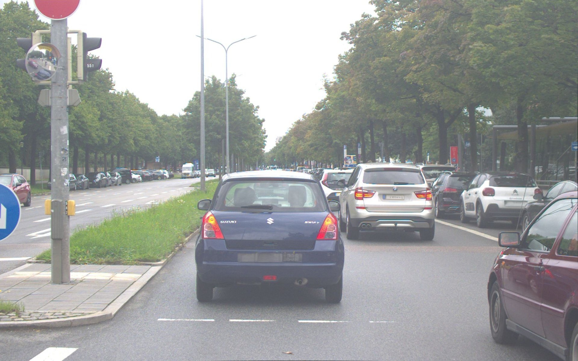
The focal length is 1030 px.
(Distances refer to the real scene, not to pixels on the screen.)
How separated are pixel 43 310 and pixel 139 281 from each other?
9.32 feet

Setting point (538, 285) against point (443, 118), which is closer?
point (538, 285)

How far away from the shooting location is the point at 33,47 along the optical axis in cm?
7802

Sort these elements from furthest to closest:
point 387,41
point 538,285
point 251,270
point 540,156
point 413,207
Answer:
point 387,41, point 540,156, point 413,207, point 251,270, point 538,285

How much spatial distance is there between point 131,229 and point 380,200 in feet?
17.5

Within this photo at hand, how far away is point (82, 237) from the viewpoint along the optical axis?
1693 centimetres

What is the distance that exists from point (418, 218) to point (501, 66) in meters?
8.06

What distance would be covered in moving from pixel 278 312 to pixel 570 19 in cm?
2195

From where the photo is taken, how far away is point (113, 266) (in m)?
15.1

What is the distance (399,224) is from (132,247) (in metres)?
6.82

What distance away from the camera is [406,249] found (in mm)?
19845

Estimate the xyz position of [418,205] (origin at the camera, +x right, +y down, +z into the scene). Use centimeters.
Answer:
(266, 58, 2082)

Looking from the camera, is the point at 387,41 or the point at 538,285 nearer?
the point at 538,285

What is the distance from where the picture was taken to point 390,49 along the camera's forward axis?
48.8m

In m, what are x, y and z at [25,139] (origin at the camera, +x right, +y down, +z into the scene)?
(-18.52, -2.62, 73.05)

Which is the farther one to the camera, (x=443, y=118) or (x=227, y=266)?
(x=443, y=118)

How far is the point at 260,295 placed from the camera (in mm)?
10811

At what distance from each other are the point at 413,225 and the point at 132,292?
9521 mm

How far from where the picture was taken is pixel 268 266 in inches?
428

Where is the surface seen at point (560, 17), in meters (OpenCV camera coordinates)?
(6.89, -3.99, 26.02)

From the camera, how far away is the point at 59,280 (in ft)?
43.6

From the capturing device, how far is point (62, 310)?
1065 cm

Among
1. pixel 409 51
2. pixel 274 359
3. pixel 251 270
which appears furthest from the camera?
pixel 409 51
